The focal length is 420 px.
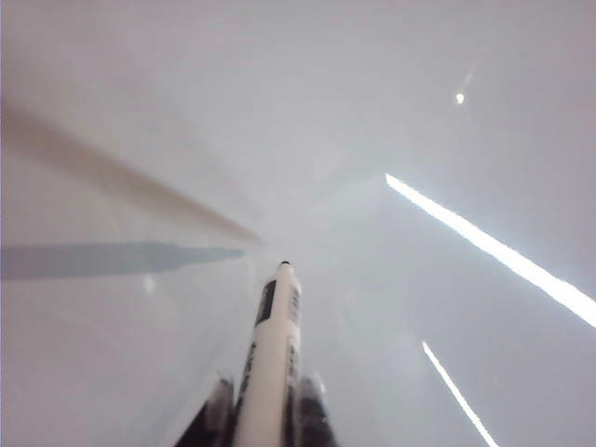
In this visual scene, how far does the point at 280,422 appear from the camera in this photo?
0.088 metres

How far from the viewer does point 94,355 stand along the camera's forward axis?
0.700ft

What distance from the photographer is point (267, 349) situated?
0.358 feet

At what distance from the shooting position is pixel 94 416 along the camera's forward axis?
0.214m

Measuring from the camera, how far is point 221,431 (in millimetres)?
80

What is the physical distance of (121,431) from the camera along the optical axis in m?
0.216

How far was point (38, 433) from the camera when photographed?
0.695 feet

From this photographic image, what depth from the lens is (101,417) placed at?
0.703ft
